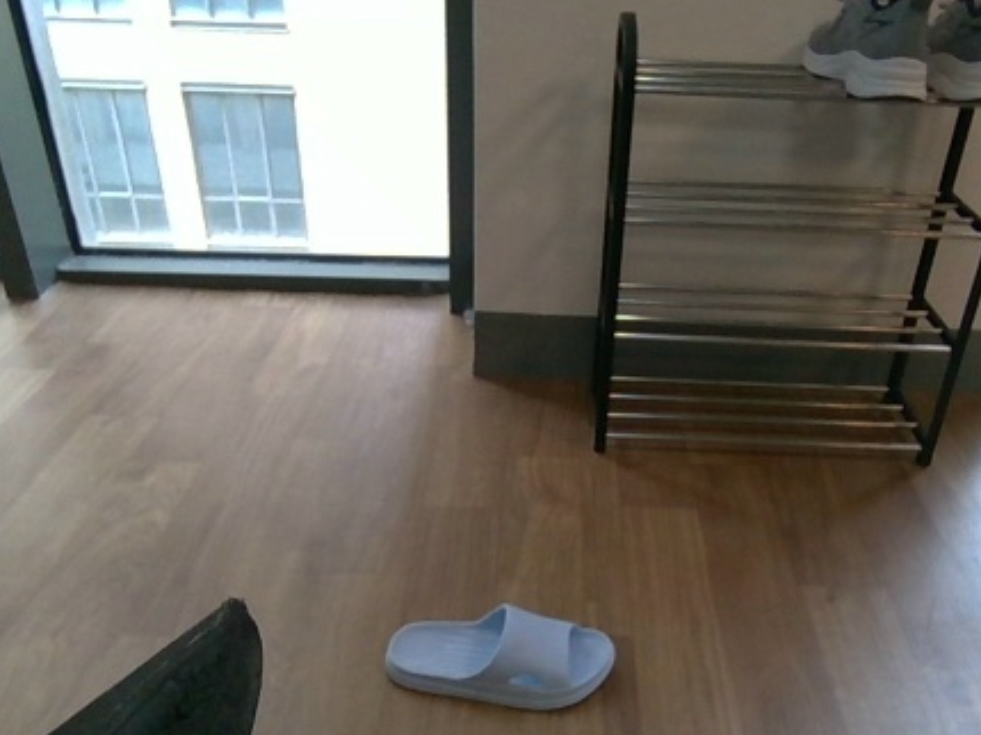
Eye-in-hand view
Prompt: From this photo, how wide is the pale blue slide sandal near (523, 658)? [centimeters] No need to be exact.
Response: 9 centimeters wide.

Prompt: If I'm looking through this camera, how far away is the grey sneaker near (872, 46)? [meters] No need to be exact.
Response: Somewhere near 1.04 meters.

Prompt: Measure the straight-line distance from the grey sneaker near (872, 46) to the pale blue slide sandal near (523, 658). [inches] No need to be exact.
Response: 31 inches

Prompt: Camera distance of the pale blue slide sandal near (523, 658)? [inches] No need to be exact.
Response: It's about 34 inches away.

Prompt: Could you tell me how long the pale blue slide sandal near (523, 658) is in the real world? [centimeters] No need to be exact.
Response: Looks like 21 centimeters.

